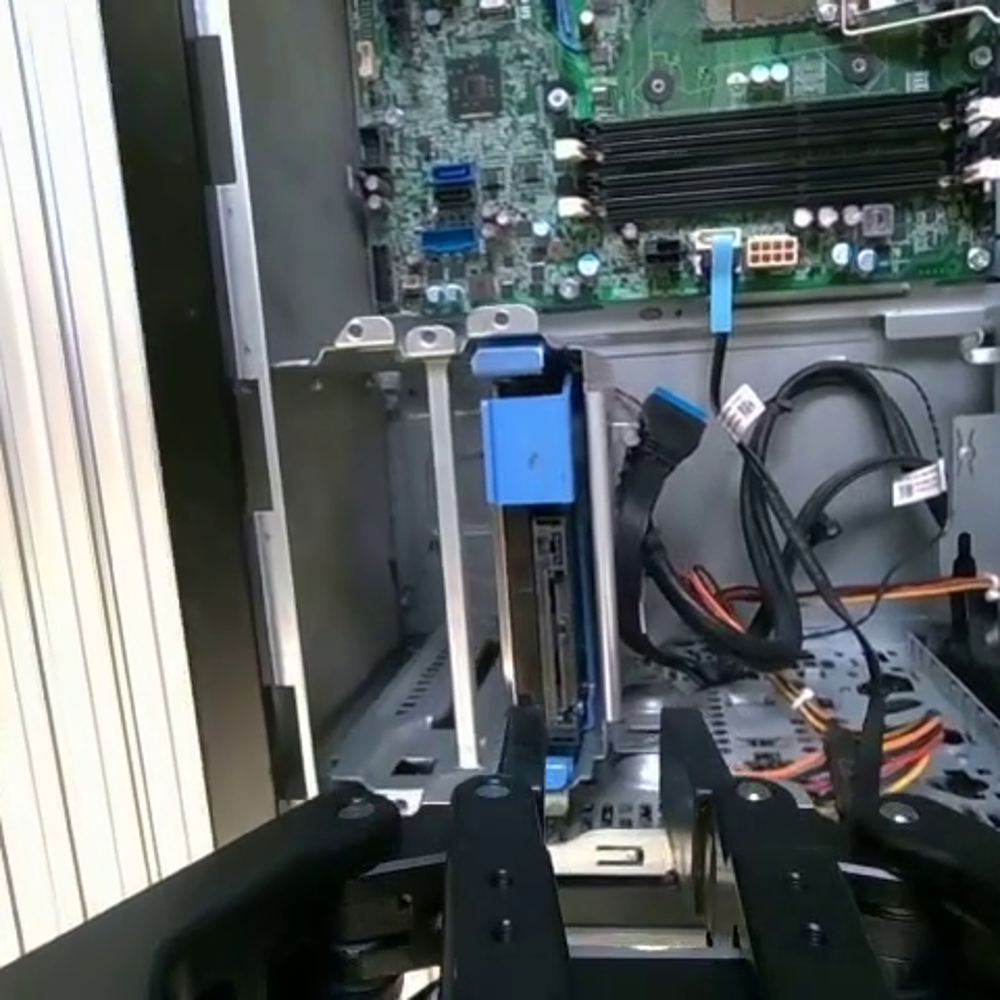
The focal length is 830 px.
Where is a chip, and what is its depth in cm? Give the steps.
Position in the image: (473, 78)
Edge pixels: (473, 57), (473, 117)
Span in the image = 117 - 57 = 60 px
Physical span ~ 2.3 cm
Distance = focal length * physical span / span in the image = 830 * 2.3 / 60 = 31.8 cm
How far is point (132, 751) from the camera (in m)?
0.41
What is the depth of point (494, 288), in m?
0.34
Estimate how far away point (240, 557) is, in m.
0.20
